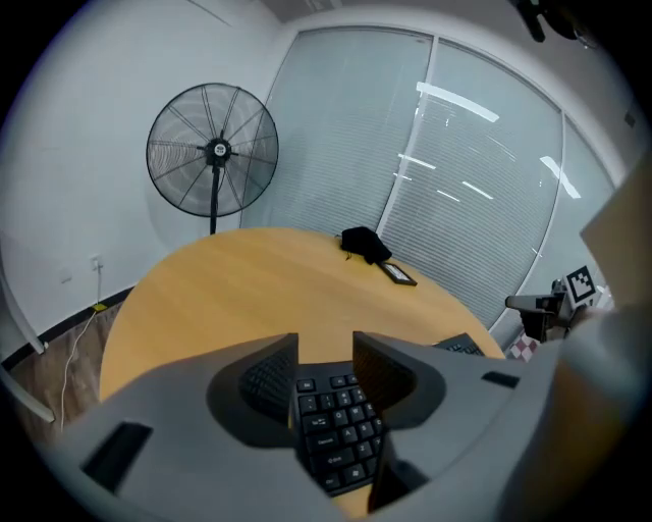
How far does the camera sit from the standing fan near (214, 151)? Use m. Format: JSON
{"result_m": 0.629}
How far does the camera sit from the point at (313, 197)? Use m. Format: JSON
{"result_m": 0.935}
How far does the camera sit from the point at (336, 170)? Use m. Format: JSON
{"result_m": 0.838}
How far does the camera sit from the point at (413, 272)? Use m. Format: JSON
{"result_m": 0.688}
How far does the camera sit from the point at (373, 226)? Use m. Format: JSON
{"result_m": 0.868}
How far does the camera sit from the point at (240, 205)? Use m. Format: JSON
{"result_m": 0.890}
